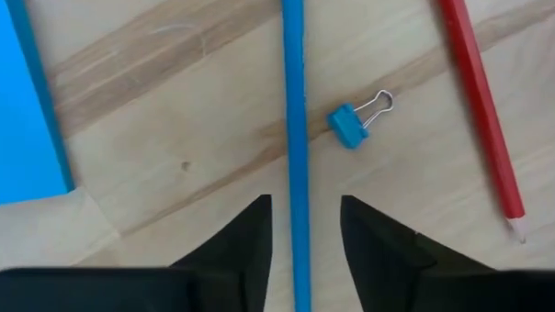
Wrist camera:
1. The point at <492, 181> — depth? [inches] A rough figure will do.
5in
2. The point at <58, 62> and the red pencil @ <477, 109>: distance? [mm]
158mm
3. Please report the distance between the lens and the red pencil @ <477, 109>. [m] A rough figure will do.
0.11m
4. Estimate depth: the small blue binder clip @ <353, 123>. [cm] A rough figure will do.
11cm
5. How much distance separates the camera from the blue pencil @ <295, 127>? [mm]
112mm
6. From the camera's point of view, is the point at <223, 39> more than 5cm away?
yes
